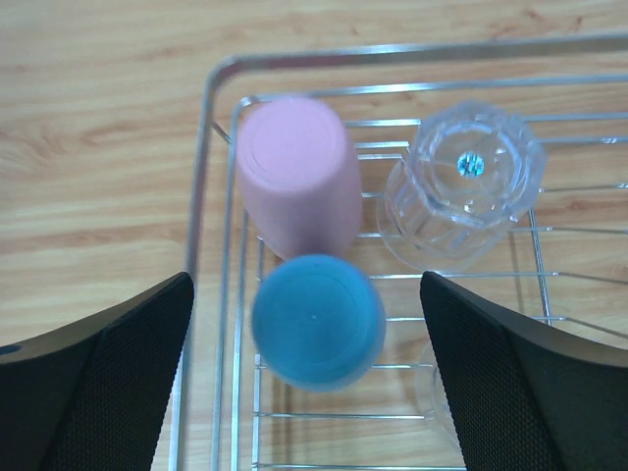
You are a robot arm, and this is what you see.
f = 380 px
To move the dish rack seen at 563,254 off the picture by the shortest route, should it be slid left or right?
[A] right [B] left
A
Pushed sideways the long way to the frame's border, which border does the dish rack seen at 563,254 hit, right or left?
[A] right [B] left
B
